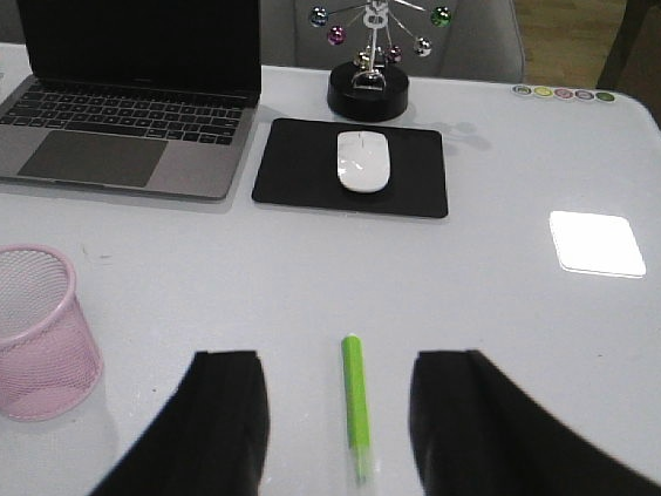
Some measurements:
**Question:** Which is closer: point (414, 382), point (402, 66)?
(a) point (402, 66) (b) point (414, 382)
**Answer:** b

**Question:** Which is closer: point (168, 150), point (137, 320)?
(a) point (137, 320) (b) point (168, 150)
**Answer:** a

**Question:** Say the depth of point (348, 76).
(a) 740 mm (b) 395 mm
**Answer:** a

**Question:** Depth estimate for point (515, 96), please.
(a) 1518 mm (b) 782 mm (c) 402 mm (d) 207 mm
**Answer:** b

